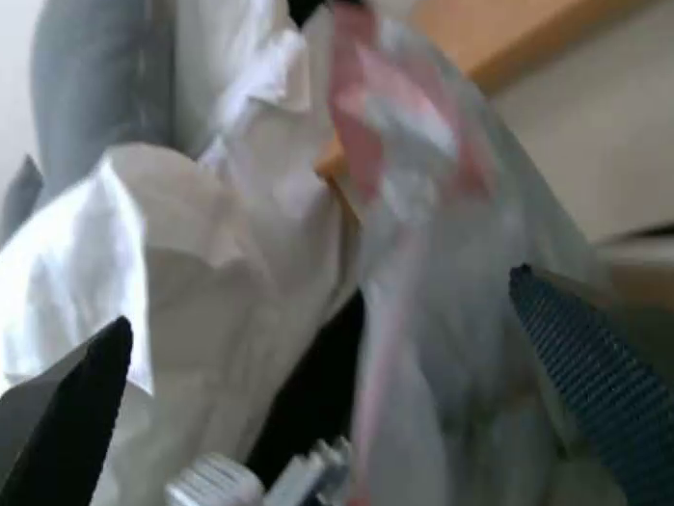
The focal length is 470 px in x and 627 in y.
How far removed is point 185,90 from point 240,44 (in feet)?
0.33

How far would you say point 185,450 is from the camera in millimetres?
435

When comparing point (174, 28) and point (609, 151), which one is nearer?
point (609, 151)

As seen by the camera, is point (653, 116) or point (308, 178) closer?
point (653, 116)

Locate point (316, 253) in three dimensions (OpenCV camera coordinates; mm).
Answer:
(-28, 1, 611)

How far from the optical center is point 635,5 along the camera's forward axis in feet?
1.01

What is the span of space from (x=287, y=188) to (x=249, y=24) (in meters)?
0.21

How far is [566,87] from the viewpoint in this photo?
1.173 ft

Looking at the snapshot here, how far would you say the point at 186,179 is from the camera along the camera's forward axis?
0.43m

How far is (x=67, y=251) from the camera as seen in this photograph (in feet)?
1.15

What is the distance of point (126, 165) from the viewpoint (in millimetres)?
364

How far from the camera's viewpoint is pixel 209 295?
45.0cm

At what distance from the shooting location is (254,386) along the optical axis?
509mm

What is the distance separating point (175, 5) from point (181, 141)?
5.96 inches

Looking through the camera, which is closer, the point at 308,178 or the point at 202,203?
the point at 202,203

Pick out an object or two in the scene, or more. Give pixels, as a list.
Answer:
- bag (443, 316)

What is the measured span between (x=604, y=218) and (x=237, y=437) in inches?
14.62

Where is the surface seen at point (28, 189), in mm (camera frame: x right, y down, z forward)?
(-781, -120, 1105)
